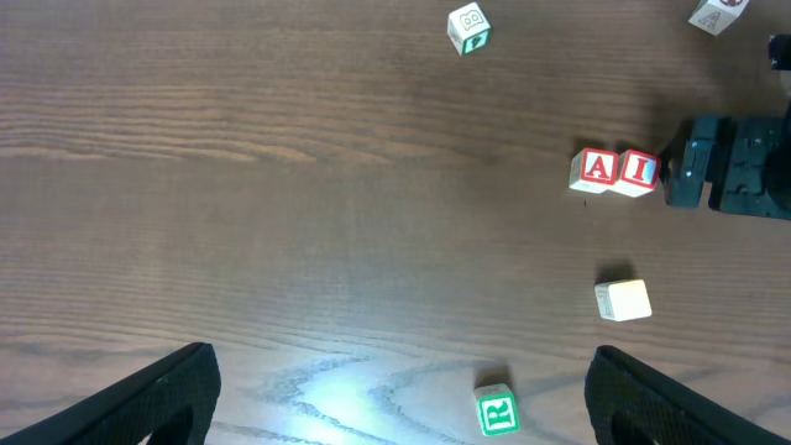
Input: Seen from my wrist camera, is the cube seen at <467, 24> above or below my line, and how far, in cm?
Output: up by 7.4
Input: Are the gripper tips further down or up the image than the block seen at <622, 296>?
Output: down
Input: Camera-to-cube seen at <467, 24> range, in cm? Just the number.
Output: 37.2
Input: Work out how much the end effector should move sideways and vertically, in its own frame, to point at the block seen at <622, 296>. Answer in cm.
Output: right by 18.4, down by 12.6
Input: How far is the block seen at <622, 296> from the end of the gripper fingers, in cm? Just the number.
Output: 29.8
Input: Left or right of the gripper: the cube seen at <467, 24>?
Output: right
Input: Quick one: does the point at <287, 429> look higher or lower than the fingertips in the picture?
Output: lower
